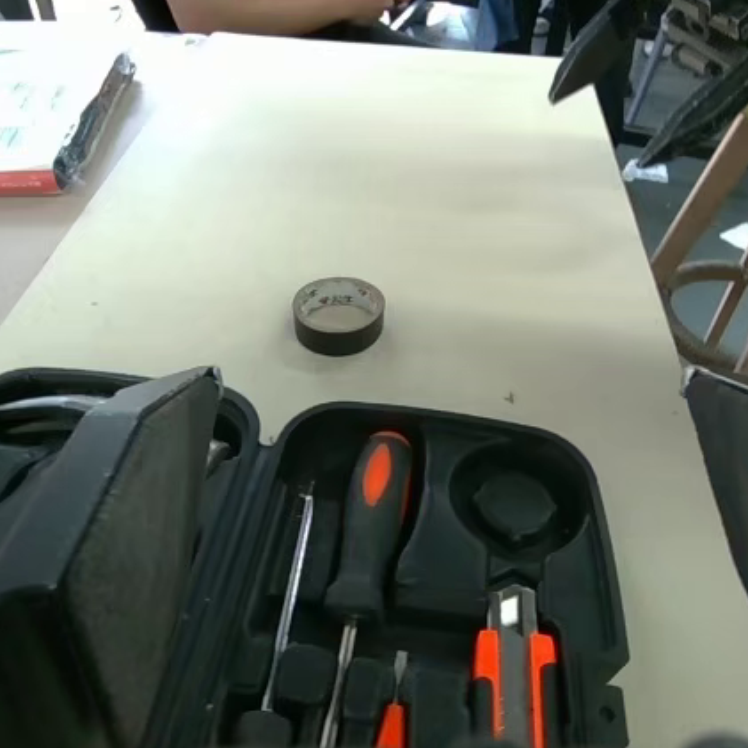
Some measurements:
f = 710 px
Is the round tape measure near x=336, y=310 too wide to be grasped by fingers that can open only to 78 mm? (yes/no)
no
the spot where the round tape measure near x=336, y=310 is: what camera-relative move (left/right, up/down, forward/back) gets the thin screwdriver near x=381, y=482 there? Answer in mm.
left: 25 mm, up: 74 mm, forward: 87 mm
